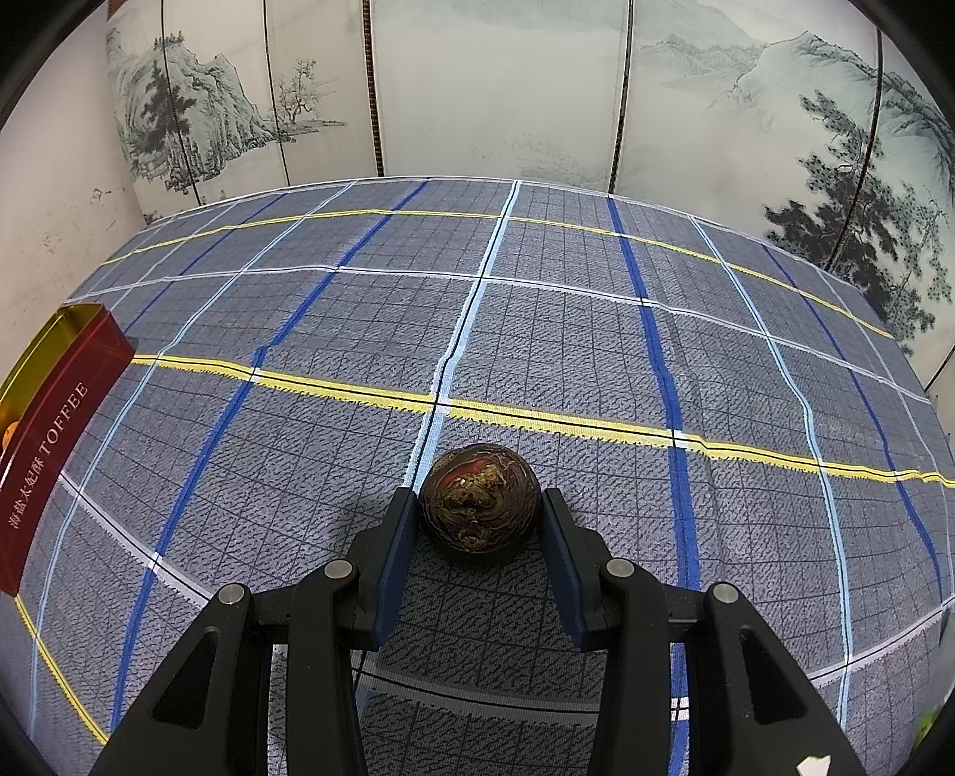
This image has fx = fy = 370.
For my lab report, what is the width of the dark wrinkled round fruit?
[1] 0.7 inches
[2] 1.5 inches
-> [2] 1.5 inches
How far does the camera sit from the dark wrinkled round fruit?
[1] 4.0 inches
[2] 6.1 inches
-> [1] 4.0 inches
